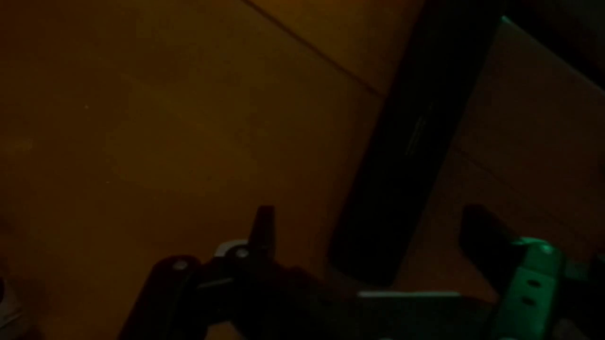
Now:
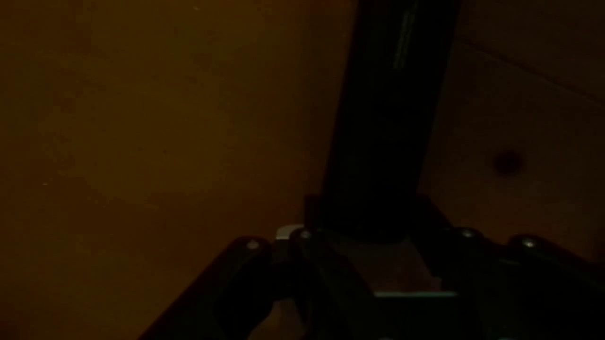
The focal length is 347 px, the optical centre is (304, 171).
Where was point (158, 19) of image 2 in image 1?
[230, 78]
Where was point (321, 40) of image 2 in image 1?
[349, 121]
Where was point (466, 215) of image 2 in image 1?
[434, 282]
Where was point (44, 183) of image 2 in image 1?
[108, 180]
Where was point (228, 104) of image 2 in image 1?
[267, 152]
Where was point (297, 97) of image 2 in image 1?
[321, 158]
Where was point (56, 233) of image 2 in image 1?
[105, 221]
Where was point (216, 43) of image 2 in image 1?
[269, 105]
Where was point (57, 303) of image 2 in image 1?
[89, 279]
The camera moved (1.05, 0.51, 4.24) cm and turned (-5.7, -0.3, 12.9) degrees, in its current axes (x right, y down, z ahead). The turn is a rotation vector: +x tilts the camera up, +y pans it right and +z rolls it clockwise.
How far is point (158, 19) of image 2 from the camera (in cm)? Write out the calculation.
Same point in image 1: (230, 78)
Lens distortion: small
Without the rotation = (230, 78) rotated by (5.7, 0.3, -12.9) degrees = (206, 60)
Parallax in x = 206 − 158 = 48 px
Pixels from centre = 206 − 304 = -98 px
Depth = (focal length × move right − pixels from centre × move ahead) ÷ parallax = (347 × 1.05 − (-98) × 4.24) ÷ 48 = (364.35 − (-415.52)) ÷ 48 = 779.87 ÷ 48 = 16.2 cm
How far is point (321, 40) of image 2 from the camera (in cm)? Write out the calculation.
Same point in image 1: (349, 121)
Lens distortion: small
Without the rotation = (349, 121) rotated by (5.7, 0.3, -12.9) degrees = (335, 76)
Parallax in y = 76 − 40 = 36 px
Pixels from centre = 76 − 171 = -95 px
Depth = (focal length × move down − pixels from centre × move ahead) ÷ parallax = (347 × 0.51 − (-95) × 4.24) ÷ 36 = (176.97 − (-402.8)) ÷ 36 = 579.77 ÷ 36 = 16.1 cm
